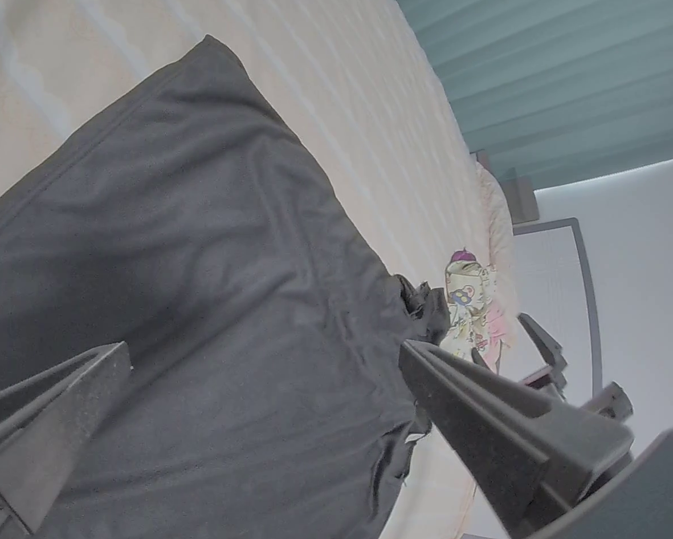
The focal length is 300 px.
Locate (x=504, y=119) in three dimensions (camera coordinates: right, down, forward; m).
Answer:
(0.956, -0.748, 1.421)

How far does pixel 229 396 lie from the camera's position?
0.696 feet

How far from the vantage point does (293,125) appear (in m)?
0.288

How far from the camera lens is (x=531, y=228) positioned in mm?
1535

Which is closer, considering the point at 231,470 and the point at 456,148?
the point at 231,470

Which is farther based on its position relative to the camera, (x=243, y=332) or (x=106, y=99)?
(x=243, y=332)

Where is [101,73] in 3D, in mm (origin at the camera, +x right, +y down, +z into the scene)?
(-152, -126, 125)

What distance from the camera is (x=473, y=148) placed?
1645 mm

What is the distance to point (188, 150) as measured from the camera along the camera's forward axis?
18.7 cm

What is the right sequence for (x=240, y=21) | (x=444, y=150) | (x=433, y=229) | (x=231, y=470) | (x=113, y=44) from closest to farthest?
(x=113, y=44), (x=231, y=470), (x=240, y=21), (x=433, y=229), (x=444, y=150)

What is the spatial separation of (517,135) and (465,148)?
60.4cm

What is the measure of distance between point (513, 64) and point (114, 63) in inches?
66.01

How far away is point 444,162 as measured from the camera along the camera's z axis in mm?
817

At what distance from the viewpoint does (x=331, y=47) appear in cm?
37.5

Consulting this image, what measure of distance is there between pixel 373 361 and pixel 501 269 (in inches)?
36.10

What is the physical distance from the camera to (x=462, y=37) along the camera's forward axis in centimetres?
112.2

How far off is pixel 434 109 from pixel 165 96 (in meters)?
0.892

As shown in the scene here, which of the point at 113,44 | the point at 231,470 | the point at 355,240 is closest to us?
the point at 113,44

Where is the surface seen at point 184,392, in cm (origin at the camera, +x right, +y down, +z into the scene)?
(-9.7, 8.8, 18.1)

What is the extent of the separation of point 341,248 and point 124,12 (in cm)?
30.7

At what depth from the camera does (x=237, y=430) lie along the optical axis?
21.6 centimetres

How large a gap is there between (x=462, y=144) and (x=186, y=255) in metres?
1.255

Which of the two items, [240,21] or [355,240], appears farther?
[355,240]
